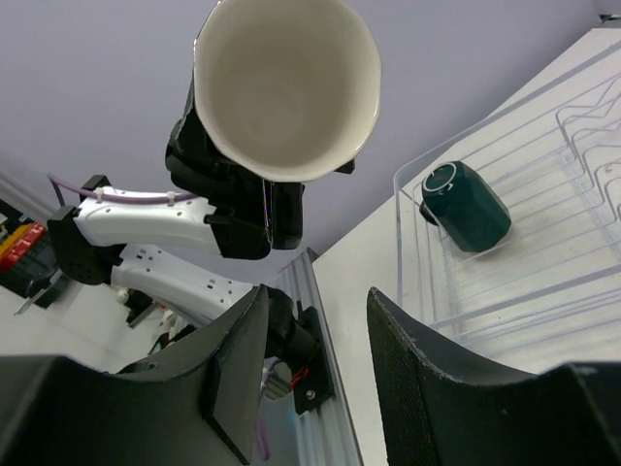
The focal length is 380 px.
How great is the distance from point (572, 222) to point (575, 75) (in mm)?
335

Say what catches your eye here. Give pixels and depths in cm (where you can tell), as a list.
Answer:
- rack (543, 282)
- dark teal mug (466, 206): 46.5 cm

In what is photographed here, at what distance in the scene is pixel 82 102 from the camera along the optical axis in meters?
0.66

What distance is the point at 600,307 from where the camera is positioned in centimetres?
38.6

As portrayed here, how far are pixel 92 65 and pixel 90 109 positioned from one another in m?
0.07

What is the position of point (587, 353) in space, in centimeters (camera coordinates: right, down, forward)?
(26.2, 11.2, 36.7)

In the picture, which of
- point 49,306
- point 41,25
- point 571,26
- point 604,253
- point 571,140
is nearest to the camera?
point 604,253

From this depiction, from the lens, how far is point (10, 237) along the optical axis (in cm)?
244.2

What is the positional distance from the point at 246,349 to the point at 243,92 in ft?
0.50

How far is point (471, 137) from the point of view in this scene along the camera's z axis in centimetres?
73.5

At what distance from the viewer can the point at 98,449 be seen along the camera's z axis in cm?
4.0

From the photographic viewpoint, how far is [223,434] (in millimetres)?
78

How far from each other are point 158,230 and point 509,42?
28.37 inches

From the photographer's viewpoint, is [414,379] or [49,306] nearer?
[414,379]

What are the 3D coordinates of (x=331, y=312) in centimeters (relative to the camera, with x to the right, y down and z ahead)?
(2.3, 13.1, 68.7)

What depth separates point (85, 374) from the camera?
38 millimetres

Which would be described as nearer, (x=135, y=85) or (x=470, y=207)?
(x=470, y=207)

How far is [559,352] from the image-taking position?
385 mm
